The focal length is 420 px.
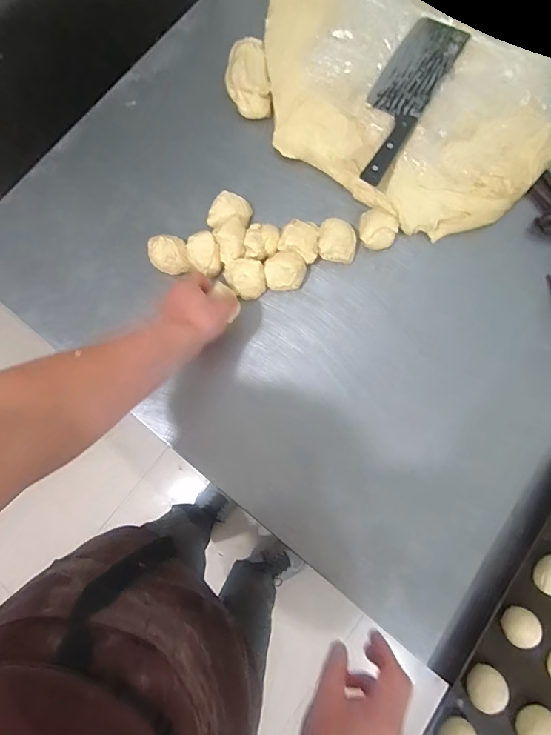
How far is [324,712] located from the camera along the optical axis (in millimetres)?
382

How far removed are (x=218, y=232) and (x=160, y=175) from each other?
163 millimetres

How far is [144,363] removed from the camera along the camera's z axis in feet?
1.41

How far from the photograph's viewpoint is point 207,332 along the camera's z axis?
1.645ft

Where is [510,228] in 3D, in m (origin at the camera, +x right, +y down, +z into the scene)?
(0.354, -0.209, 0.627)

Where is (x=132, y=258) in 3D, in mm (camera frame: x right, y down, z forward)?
(-221, -168, 642)

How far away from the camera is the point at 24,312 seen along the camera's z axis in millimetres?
616

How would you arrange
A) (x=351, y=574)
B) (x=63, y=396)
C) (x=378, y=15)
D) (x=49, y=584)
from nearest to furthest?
(x=63, y=396)
(x=49, y=584)
(x=351, y=574)
(x=378, y=15)

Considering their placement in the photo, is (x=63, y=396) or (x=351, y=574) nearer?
(x=63, y=396)

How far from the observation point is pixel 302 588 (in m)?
1.18

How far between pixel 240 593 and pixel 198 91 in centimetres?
108.5

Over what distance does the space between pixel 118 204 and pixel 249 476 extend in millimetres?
465

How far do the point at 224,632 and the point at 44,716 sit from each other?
40.3cm

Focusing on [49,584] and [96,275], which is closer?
[49,584]

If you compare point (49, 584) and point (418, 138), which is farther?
point (418, 138)

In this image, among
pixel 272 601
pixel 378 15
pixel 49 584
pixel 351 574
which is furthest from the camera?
pixel 272 601

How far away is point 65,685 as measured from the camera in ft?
0.96

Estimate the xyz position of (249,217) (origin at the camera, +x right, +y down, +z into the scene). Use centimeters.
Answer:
(-4.0, -22.9, 63.6)

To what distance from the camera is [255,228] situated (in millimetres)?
616

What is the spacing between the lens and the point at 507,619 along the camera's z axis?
529mm

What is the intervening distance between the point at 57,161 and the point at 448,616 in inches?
34.40

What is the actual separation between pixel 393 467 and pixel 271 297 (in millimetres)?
301

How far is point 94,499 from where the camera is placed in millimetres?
1317
